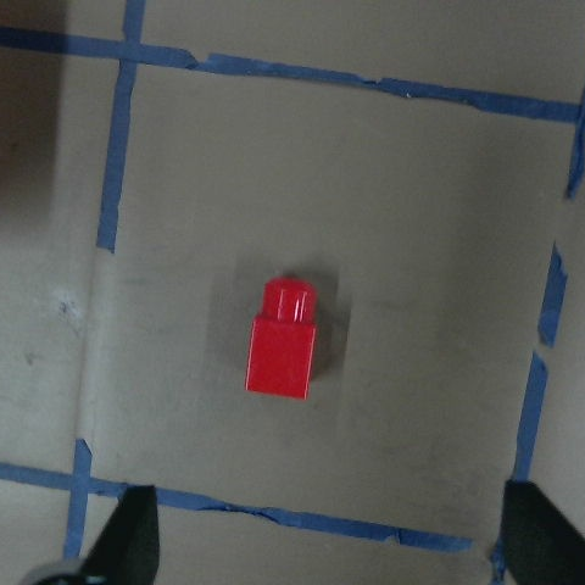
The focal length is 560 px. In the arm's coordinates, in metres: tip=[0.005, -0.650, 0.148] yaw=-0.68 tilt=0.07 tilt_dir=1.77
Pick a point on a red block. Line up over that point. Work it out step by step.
Red block: at (284, 328)
Where the gripper would land: (323, 386)
Gap right in the image: about -0.019 m
Gap up in the image: about 0.036 m
Image right, in the arm's axes = (cos(yaw), sin(yaw)) = (cos(-0.68), sin(-0.68)) = (0.778, -0.629)
Image up, in the arm's axes = (-sin(yaw), cos(yaw)) = (0.629, 0.778)
Move = gap right * image right + gap up * image up = -0.019 * (0.778, -0.629) + 0.036 * (0.629, 0.778) = (0.008, 0.040) m
Target = tip + move = (0.005, -0.650) + (0.008, 0.040) = (0.013, -0.610) m
Length of the move = sqrt(0.008^2 + 0.040^2) = 0.041 m
Lined up before moving (within 0.02 m)? 0.041 >= 0.02, so no
